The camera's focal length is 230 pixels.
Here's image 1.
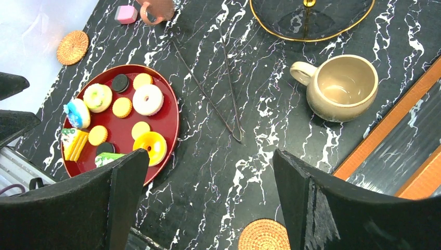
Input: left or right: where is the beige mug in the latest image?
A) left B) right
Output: B) right
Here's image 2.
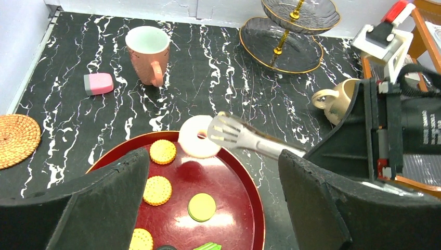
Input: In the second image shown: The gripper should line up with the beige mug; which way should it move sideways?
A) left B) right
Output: A) left
